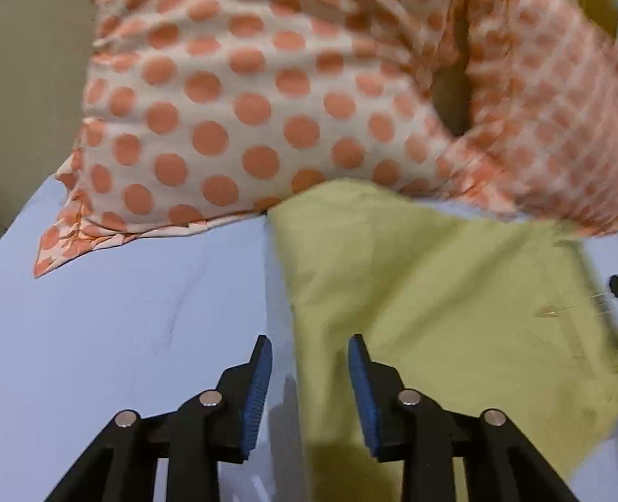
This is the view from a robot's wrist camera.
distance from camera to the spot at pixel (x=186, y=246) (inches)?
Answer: The camera is 8.8 in from the spot at pixel (x=186, y=246).
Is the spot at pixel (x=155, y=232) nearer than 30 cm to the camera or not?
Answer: Yes.
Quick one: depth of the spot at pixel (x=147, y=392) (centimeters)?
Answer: 13.7 cm, roughly.
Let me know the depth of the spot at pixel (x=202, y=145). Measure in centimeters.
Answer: It's 20.7 cm away.
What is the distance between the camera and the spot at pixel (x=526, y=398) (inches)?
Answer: Around 4.9 in.
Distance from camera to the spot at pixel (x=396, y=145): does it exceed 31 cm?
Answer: No.
